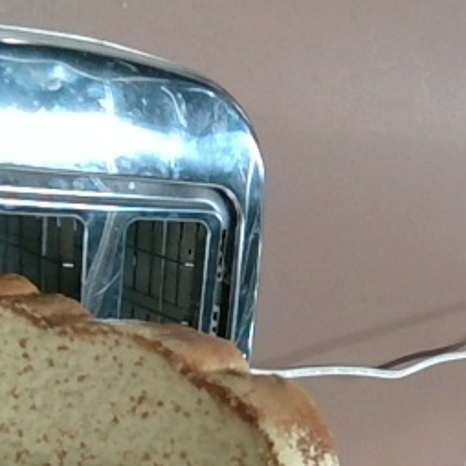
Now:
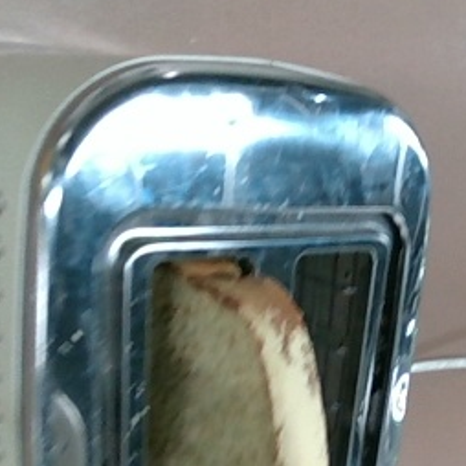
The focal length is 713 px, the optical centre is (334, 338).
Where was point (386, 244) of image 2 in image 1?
[220, 219]
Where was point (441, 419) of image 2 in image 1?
hidden
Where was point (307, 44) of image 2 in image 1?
[173, 57]
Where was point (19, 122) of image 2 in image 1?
out of view
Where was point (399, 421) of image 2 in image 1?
hidden
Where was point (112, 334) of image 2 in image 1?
out of view
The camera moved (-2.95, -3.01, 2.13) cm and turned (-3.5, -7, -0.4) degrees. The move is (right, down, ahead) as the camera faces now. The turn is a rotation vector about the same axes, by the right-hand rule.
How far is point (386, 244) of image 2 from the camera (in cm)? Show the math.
In image 1: (220, 219)
Lens distortion: small
Corrected for the turn = (220, 219) rotated by (3.5, 7, 0.4) degrees = (308, 175)
Shift in x = 308 - 386 = -78 px
Pixels from centre = 308 - 334 = -26 px
Depth = (focal length * move right - pixels from centre * move ahead) / shift = (713 * (-2.95) - (-26) * 2.13) / (-78) = (-2103.35 - (-55.38)) / (-78) = -2047.97 / (-78) = 26.3 cm
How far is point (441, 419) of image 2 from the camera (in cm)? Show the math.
In image 1: hidden, so can't triangulate
Estimated depth ~ 62.8 cm
